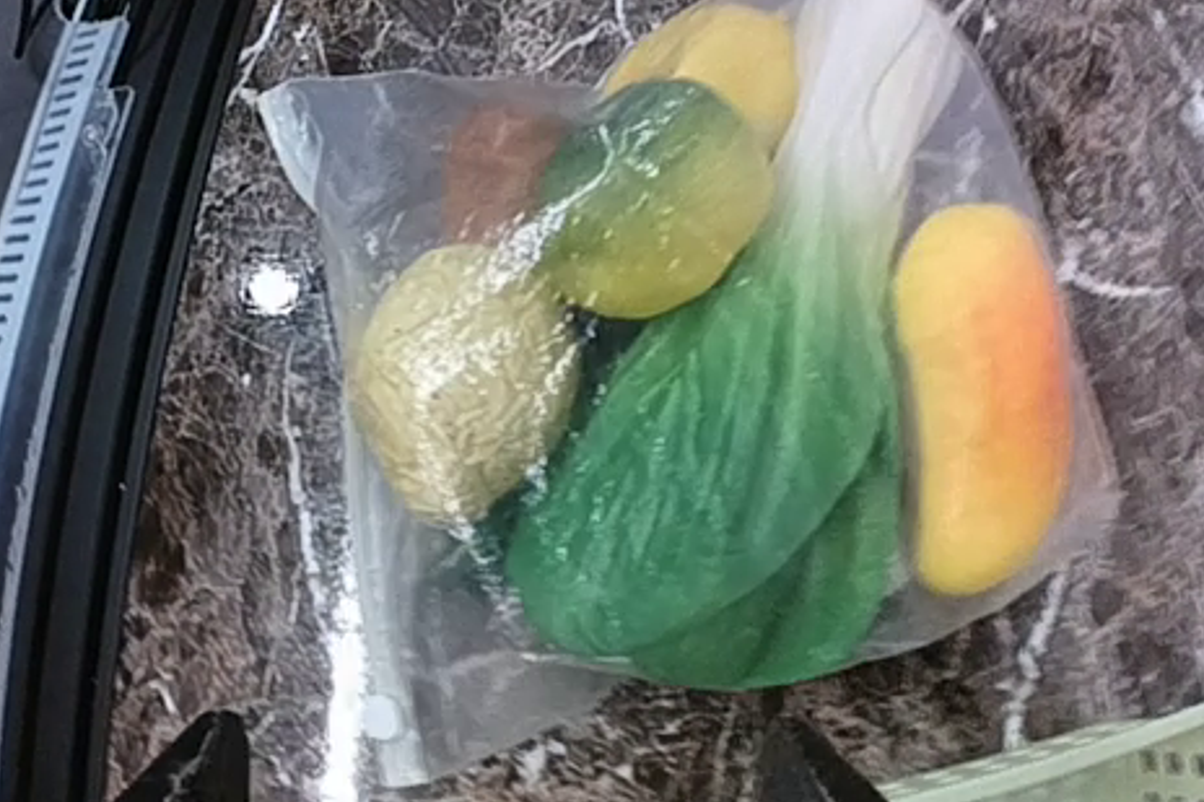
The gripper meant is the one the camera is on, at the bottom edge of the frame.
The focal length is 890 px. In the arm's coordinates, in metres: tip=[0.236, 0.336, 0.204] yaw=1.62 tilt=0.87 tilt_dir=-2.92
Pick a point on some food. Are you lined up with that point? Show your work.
Food: pixel (976, 299)
Going straight down, the gripper lands at: (630, 705)
Error right in the picture ≈ 0.109 m
Error up in the picture ≈ 0.103 m
Picture right, in the arm's axes = (cos(yaw), sin(yaw)) = (cos(1.62), sin(1.62)) = (-0.049, 0.999)
Picture up, in the arm's axes = (-sin(yaw), cos(yaw)) = (-0.999, -0.049)
Move = error right * picture right + error up * picture up = 0.109 * (-0.049, 0.999) + 0.103 * (-0.999, -0.049) = (-0.108, 0.104) m
Target = tip + move = (0.236, 0.336) + (-0.108, 0.104) = (0.128, 0.440) m
Length of the move = sqrt((-0.108)^2 + 0.104^2) = 0.150 m
Lined up (within 0.02 m)? 0.150 >= 0.02, so no
